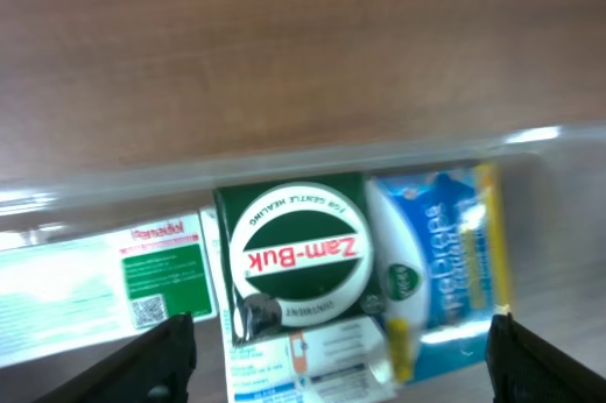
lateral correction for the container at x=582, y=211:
17.4cm right.
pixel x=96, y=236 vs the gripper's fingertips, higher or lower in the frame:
Higher.
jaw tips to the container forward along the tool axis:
17.3cm.
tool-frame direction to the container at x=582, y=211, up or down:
Down.
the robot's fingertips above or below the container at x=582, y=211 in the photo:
Below.
